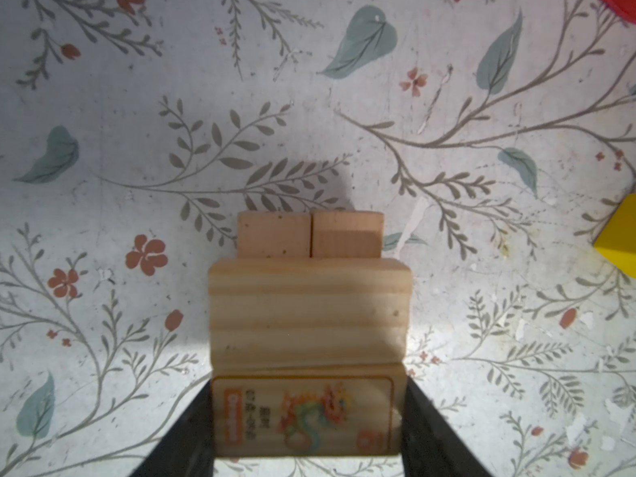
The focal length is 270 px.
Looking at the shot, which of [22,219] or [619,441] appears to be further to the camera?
[619,441]

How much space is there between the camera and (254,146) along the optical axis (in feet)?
0.370

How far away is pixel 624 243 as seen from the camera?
0.127m

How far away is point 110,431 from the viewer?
123mm

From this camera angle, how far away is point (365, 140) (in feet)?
0.387

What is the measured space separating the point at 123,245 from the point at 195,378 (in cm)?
6.4

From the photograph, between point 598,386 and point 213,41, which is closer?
point 213,41

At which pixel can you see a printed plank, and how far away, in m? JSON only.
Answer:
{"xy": [306, 413], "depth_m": 0.085}

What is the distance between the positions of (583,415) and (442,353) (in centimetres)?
9.1

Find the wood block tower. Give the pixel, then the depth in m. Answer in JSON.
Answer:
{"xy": [310, 304], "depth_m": 0.080}

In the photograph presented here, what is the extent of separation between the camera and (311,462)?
13.9 centimetres

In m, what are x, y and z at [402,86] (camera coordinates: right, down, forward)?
(0.035, -0.060, 0.116)

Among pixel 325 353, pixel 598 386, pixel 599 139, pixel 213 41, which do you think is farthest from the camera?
pixel 598 386

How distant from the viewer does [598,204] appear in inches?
5.35

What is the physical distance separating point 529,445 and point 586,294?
0.082 metres

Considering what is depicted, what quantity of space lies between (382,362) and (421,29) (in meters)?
0.122

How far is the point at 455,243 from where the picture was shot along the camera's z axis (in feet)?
0.426

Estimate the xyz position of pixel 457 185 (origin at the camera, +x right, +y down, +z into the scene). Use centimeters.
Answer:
(6.3, -2.2, 12.6)

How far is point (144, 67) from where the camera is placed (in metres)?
0.103
